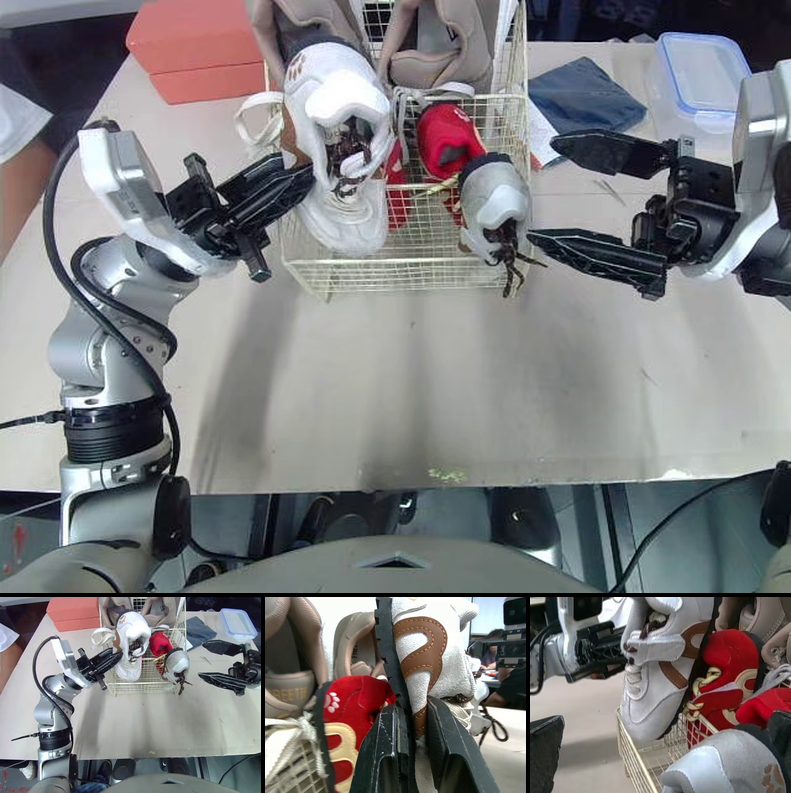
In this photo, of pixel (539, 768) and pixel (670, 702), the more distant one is pixel (670, 702).
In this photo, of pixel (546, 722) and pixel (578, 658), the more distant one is pixel (578, 658).
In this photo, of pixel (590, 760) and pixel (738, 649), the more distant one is pixel (590, 760).
